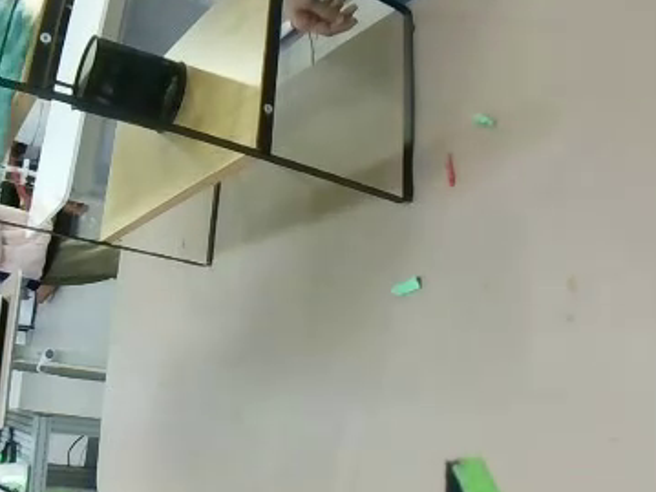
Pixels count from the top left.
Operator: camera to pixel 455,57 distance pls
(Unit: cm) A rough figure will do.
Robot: 56 cm
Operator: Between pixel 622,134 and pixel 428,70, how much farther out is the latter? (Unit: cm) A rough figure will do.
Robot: 17 cm
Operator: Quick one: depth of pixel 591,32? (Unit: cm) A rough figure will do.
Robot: 44 cm
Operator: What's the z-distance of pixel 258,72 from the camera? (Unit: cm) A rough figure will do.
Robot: 48 cm
